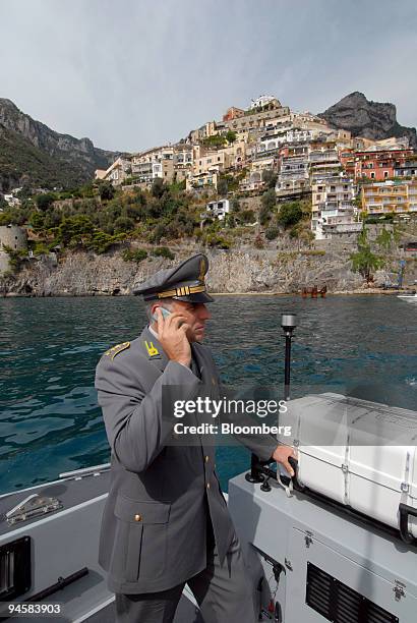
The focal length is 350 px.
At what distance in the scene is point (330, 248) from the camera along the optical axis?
62.3 metres

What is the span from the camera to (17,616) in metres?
2.44

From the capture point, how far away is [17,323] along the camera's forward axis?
83.6 ft

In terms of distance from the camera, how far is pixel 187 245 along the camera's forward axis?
70.9 m

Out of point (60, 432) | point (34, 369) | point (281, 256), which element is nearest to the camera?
point (60, 432)

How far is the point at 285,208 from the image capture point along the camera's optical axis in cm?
6962

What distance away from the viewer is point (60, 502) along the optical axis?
110 inches

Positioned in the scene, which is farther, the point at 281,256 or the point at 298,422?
the point at 281,256

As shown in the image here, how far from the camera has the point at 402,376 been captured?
10.8 m

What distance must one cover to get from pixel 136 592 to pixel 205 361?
113cm

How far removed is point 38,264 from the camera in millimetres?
65000

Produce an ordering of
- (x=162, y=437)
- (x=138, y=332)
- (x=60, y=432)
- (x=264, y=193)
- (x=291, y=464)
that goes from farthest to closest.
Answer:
(x=264, y=193), (x=138, y=332), (x=60, y=432), (x=291, y=464), (x=162, y=437)

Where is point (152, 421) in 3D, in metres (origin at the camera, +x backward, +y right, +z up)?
(-1.37, -0.22, -0.44)

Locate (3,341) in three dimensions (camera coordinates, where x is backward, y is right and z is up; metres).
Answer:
(-17.67, -10.42, -1.53)

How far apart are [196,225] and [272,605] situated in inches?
3114

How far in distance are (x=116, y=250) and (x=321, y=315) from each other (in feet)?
166

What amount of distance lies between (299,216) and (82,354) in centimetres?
6346

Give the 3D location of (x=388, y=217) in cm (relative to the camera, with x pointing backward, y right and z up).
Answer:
(-6612, 3416, 1790)

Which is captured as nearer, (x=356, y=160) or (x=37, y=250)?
(x=37, y=250)

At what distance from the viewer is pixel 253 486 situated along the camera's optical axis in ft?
7.90

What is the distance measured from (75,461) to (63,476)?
9.37 ft

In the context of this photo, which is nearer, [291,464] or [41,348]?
[291,464]

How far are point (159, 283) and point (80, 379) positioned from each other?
32.0ft
